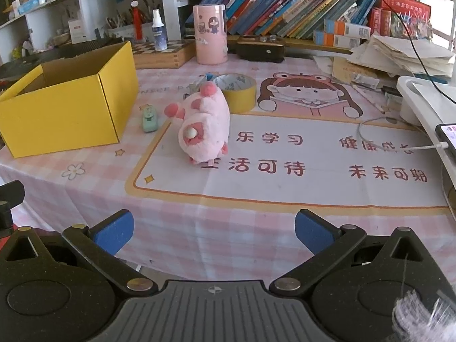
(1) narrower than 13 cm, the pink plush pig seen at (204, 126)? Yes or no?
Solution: yes
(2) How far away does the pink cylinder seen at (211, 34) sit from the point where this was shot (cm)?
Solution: approx. 61 cm
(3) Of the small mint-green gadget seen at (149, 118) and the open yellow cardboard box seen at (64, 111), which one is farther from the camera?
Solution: the small mint-green gadget
